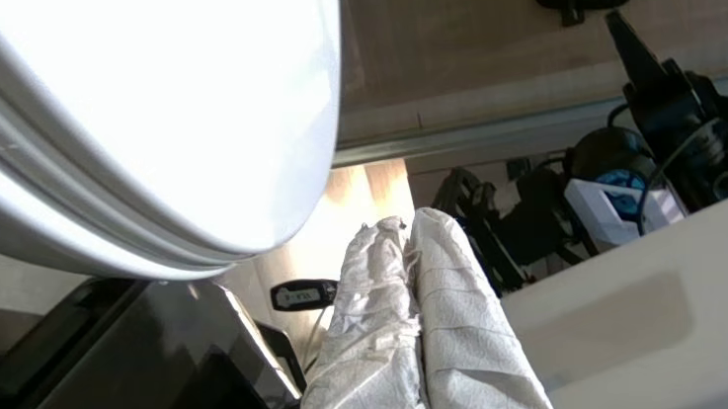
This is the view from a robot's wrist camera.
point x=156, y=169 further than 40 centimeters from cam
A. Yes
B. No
B.
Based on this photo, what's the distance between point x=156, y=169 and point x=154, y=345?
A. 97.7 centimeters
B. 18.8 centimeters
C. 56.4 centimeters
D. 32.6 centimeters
D.
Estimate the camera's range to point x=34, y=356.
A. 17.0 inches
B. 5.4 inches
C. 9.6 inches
A.
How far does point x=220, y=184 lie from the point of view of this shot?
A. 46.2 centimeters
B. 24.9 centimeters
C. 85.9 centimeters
B.
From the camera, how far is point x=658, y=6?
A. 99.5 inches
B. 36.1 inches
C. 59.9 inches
C.
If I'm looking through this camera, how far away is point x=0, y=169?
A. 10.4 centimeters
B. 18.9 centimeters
B.
